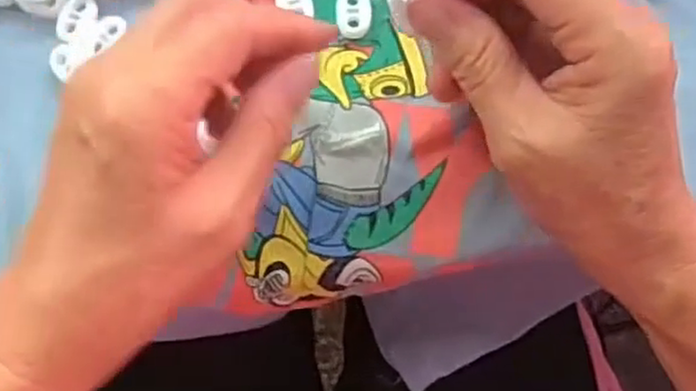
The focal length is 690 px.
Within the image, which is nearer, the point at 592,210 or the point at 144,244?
the point at 144,244

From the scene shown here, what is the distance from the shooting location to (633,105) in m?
0.21

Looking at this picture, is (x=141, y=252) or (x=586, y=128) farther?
(x=586, y=128)

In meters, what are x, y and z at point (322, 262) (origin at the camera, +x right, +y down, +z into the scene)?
(-0.011, 0.027, 0.287)

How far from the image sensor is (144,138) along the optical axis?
195mm

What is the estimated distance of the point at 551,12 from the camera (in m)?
0.22

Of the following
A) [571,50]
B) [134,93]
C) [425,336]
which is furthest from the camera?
[425,336]

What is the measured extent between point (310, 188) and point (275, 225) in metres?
0.02

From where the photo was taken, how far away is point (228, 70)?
20.9 centimetres

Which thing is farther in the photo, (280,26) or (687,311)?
(687,311)

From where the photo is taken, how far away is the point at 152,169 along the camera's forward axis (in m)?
0.20

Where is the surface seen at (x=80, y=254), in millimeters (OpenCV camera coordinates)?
(-78, 17, 198)

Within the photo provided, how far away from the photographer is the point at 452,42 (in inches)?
9.35

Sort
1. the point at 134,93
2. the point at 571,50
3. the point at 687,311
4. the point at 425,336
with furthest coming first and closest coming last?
the point at 425,336
the point at 687,311
the point at 571,50
the point at 134,93

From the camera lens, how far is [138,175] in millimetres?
196

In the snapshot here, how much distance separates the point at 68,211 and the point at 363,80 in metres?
0.14

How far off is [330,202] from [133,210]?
106mm

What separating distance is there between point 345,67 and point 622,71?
0.12 meters

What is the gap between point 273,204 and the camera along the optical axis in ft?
0.94

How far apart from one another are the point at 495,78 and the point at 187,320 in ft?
0.67

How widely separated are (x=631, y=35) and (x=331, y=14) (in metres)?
0.13

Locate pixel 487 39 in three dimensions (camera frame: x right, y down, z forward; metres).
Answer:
(0.047, -0.053, 0.231)

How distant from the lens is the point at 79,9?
29.0 centimetres
